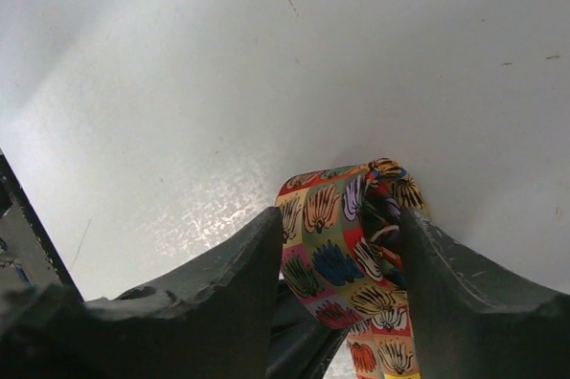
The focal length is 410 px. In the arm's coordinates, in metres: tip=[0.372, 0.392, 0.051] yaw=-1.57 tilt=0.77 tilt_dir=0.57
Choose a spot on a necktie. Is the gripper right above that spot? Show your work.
Necktie: at (341, 204)
Spot straight below the gripper: (338, 213)
Gap right in the picture ≈ 0.002 m
Gap up in the picture ≈ 0.004 m
Picture right, in the arm's axes = (cos(yaw), sin(yaw)) = (cos(-1.57), sin(-1.57)) = (0.001, -1.000)
Picture up, in the arm's axes = (-sin(yaw), cos(yaw)) = (1.000, 0.001)
Move = gap right · picture right + gap up · picture up = 0.002 · (0.001, -1.000) + 0.004 · (1.000, 0.001) = (0.004, -0.002) m
Goal = tip + move = (0.372, 0.392) + (0.004, -0.002) = (0.376, 0.390) m
Length of the move = √(0.004² + (-0.002)²) = 0.004 m
Lined up (within 0.02 m)? 0.004 < 0.02, so yes
